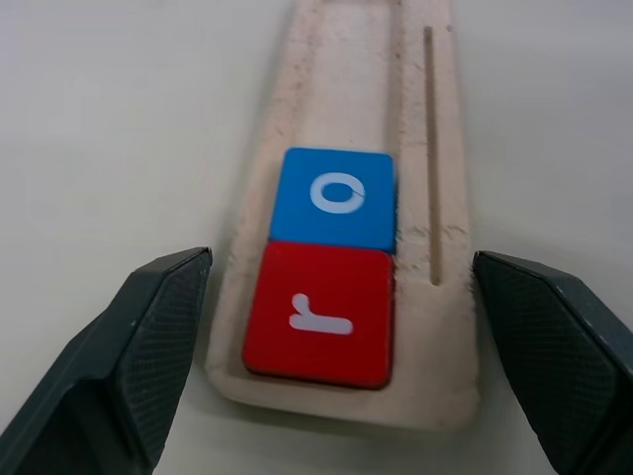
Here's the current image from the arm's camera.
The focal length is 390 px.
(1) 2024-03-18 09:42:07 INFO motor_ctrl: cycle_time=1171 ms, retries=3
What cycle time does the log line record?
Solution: 1171 ms
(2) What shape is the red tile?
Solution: The red tile is roughly square with rounded corners.
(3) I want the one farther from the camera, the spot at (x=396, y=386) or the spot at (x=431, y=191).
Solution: spot at (x=431, y=191)
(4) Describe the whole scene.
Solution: A pale wooden holder lies on a light, plain surface, with a blue tile and a red tile side by side in its recess, each bearing a white character. A narrow groove runs along the holder beside the recess. Two dark gripper fingers reach in from the lower left and lower right.
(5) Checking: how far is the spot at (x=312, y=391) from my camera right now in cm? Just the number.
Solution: 8.3
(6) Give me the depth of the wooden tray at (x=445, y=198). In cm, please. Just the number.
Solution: 10.6
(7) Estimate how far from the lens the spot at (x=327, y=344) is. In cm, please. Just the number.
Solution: 8.3
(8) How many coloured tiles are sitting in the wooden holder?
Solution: There are two coloured tiles in the holder.
